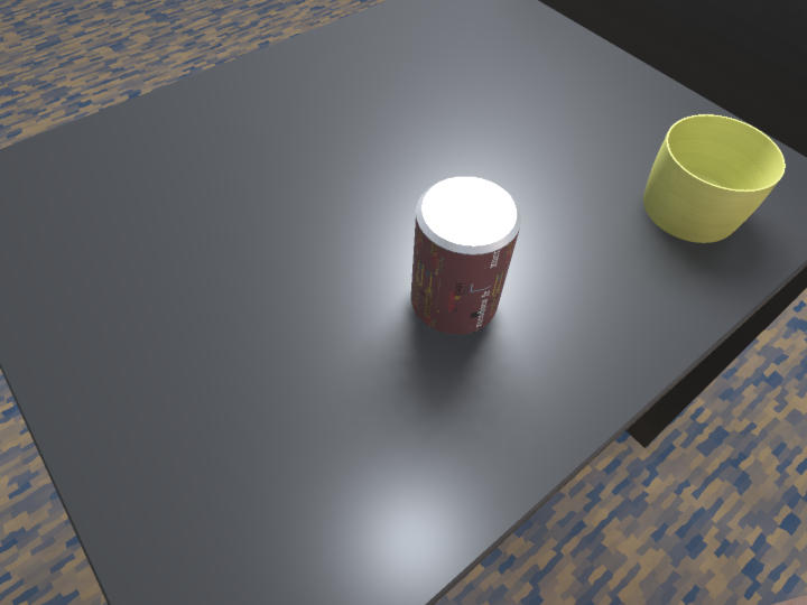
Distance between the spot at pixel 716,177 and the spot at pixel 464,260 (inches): 13.4
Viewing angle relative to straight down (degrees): 35
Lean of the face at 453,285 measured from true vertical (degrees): 0
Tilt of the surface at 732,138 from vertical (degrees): 1
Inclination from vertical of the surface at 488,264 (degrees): 0
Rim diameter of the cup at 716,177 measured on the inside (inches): 3.8
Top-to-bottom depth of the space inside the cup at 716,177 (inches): 2.5
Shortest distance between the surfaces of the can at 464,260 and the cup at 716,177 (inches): 6.9
